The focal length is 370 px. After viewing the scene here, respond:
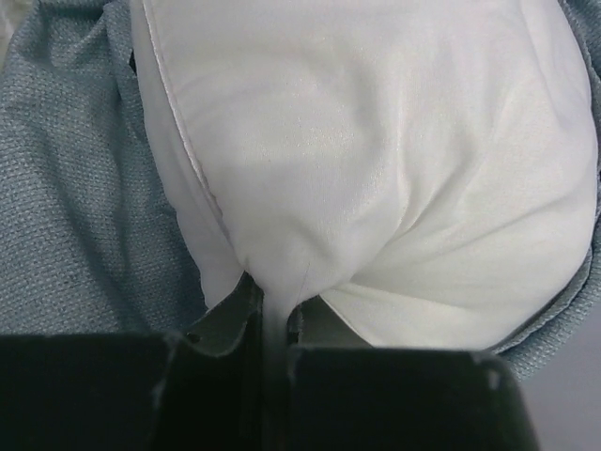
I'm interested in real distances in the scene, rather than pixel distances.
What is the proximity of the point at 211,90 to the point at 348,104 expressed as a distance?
0.141 feet

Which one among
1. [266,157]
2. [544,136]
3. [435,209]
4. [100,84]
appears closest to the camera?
[266,157]

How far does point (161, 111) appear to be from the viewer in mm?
120

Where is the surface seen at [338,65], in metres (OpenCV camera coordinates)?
(0.013, -0.052, 0.117)

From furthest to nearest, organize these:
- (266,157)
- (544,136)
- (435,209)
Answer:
(544,136) > (435,209) > (266,157)

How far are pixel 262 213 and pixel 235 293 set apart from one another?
24mm

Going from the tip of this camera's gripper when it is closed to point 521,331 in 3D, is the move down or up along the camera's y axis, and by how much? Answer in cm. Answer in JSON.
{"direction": "down", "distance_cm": 3.2}

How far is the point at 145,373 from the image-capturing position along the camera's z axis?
31mm

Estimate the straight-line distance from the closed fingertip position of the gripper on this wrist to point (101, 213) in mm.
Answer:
92

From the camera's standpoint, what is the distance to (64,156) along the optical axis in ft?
0.55

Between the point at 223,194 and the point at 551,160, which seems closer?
the point at 223,194

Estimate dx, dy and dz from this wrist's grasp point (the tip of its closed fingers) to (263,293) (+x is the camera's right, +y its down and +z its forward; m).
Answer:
(-0.004, 0.001, -0.043)

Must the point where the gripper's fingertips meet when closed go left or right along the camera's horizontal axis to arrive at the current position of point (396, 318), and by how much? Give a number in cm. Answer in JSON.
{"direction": "right", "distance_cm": 4.4}

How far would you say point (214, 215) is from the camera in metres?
0.12

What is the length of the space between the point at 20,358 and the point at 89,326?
0.472 feet

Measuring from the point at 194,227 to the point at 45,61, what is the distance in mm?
131

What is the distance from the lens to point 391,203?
115 millimetres

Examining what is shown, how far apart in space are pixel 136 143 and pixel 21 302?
8.8 centimetres

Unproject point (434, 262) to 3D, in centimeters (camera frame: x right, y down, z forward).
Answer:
(5.1, 1.3, 13.9)

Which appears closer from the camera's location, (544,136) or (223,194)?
(223,194)

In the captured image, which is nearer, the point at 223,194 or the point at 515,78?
the point at 223,194

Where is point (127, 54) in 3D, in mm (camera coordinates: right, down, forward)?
(-85, -86, 180)

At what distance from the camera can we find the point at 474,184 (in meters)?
0.14

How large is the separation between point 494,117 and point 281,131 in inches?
3.49

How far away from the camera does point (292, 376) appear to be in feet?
0.10

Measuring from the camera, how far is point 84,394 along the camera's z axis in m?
0.03

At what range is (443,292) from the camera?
0.479 feet
